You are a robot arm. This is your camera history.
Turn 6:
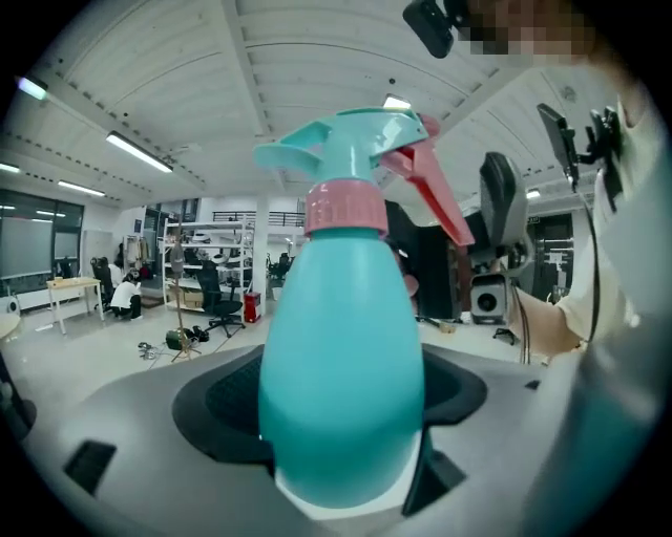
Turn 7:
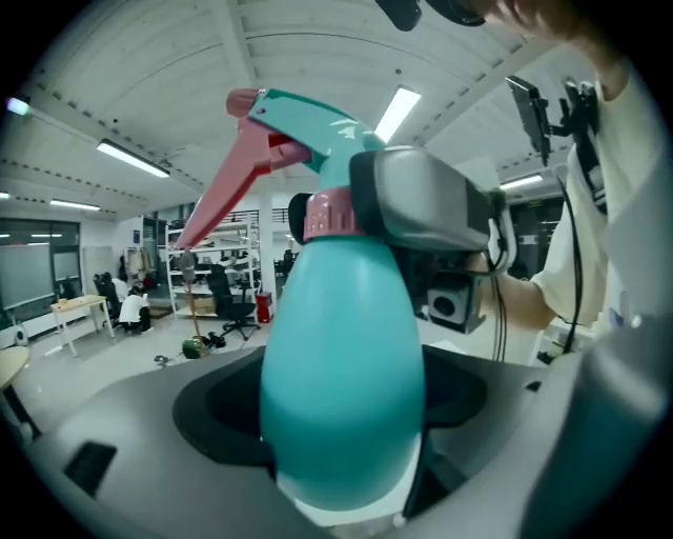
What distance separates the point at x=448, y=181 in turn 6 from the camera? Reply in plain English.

260 cm or so.

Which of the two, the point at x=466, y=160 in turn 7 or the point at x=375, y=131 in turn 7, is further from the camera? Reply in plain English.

The point at x=466, y=160 in turn 7 is more distant.

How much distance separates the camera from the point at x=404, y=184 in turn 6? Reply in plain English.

295 cm.

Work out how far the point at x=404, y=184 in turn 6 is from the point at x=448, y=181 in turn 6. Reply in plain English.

Estimated: 93 cm.

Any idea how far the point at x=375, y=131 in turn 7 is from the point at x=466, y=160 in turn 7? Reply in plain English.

roughly 228 cm

